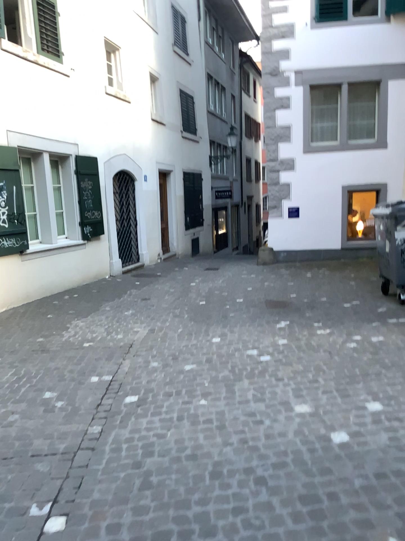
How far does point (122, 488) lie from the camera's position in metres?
2.35

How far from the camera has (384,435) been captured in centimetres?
256

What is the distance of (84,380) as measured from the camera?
3986 mm

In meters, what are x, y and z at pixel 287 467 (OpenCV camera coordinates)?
(0.45, 1.07, 2.36)

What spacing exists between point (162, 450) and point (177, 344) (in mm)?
2141

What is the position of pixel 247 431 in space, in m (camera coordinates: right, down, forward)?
(0.28, 1.04, 2.80)

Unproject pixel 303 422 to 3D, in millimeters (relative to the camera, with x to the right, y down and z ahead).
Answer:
(645, 996, 2824)

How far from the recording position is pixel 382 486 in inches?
83.7

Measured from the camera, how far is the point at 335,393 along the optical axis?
10.5 feet

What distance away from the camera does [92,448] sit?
9.22 feet

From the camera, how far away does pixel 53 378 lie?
407 cm

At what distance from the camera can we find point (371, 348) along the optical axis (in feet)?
13.1

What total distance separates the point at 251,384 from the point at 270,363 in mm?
479

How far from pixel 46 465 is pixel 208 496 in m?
1.06

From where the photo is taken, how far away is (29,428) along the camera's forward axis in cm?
312

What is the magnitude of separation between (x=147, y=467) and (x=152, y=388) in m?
1.16
